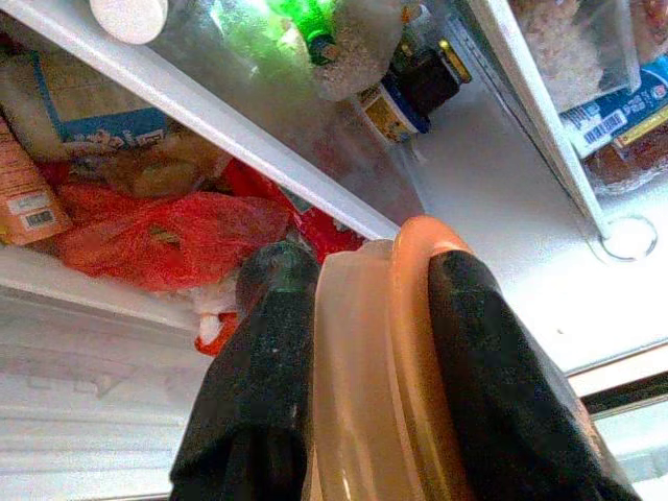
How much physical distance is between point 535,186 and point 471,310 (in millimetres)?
450

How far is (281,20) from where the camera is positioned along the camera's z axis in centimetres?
46.0

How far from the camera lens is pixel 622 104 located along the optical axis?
0.30m

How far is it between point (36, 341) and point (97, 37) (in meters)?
0.36

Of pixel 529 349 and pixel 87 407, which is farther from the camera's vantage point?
pixel 87 407

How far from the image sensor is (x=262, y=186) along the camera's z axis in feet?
1.31

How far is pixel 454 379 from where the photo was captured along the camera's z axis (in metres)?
0.07

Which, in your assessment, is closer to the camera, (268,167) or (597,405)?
(268,167)

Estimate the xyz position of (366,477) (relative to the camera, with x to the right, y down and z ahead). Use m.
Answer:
(0.004, 0.034, 0.064)

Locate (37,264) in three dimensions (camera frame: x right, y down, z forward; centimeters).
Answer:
(-23.5, 1.2, 32.9)

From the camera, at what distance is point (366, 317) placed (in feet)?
0.26

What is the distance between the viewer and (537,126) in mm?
289

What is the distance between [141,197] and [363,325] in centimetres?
33.0

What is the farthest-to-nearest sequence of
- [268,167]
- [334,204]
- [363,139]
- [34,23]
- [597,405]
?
[363,139], [597,405], [334,204], [268,167], [34,23]

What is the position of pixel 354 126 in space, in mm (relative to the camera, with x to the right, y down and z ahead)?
(21, -152, 527)

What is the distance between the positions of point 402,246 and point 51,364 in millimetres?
512

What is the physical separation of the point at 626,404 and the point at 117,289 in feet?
1.53

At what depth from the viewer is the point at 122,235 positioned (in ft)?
1.14

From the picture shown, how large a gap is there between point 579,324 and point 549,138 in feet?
0.72

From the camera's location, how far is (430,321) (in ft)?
0.26

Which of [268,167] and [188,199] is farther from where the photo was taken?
[188,199]

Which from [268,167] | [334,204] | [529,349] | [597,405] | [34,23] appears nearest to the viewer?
[529,349]

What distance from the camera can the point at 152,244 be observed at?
35.3 centimetres
